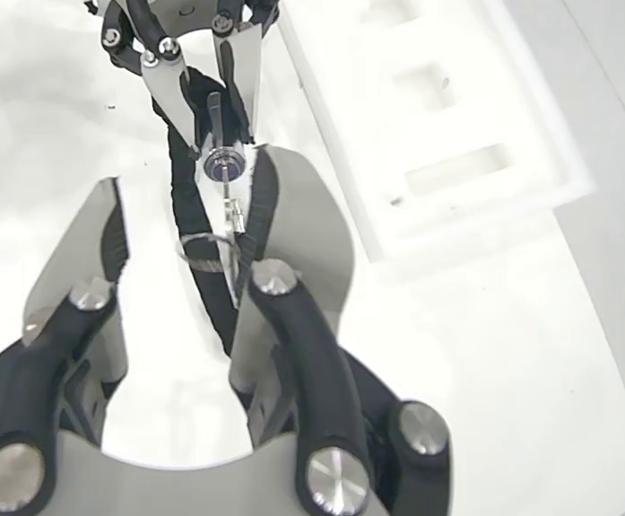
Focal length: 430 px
Operator: What is the true 3D distance from the spot at x=296, y=340 to the spot at x=455, y=201 in cm? Format: JSON
Robot: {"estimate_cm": 38.0}
Operator: Distance of the spot at x=21, y=200 from the lens in cm? Format: JSON
Robot: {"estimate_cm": 39.7}
Operator: Checking: how far is the spot at x=102, y=169 from my camera right now in cm? Format: JSON
Robot: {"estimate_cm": 41.2}
Operator: What's the camera depth reading for the spot at x=455, y=201 in cm? Format: JSON
Robot: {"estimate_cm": 43.0}
Operator: I need to know which of the spot at x=566, y=269 and the spot at x=296, y=340 is farther from the camera. Format: JSON
Robot: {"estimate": "spot at x=566, y=269"}
